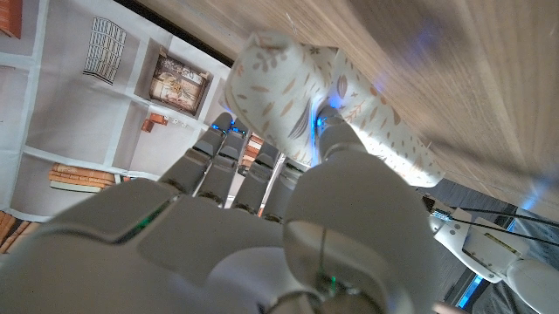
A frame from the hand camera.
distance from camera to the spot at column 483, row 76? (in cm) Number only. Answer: 16.9
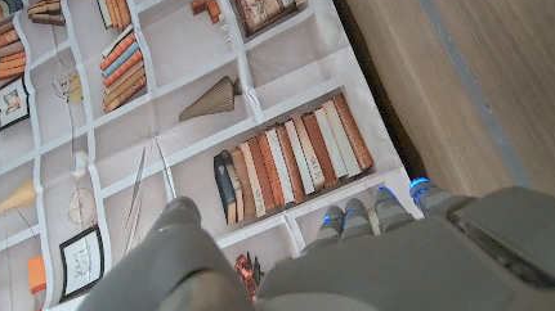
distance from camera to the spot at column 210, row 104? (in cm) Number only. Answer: 54.5
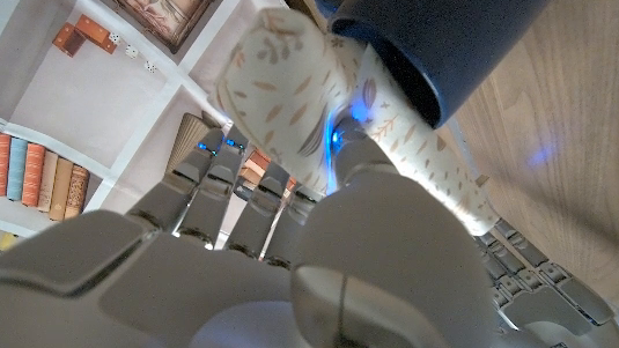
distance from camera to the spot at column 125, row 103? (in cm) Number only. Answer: 38.0
